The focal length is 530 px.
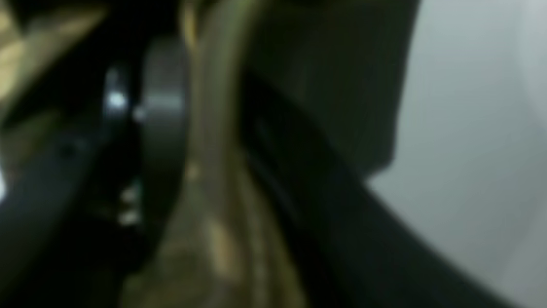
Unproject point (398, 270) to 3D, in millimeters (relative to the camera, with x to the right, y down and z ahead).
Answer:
(14, 13, 67)

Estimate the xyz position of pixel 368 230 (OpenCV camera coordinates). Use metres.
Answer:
(0.012, 0.010, 0.073)

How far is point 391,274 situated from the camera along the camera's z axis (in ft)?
0.218

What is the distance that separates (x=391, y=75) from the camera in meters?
0.136

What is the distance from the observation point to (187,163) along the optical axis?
0.092 meters

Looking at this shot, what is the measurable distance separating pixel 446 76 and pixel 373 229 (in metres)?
0.082

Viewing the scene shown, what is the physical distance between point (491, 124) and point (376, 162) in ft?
0.097

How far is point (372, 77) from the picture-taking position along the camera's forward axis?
13.4 cm

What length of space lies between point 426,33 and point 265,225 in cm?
7.9

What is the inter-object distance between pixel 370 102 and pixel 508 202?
0.041 m

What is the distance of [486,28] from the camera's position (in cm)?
14.2

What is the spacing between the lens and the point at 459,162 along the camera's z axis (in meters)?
0.143

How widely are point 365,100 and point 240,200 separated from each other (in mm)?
58

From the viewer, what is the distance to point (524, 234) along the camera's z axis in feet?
0.459

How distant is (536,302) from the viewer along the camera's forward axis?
13.9cm

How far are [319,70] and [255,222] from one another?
2.25 inches

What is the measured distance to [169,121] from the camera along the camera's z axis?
90 mm

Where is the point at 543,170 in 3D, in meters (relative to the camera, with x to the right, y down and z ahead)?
(0.063, 0.003, 0.139)
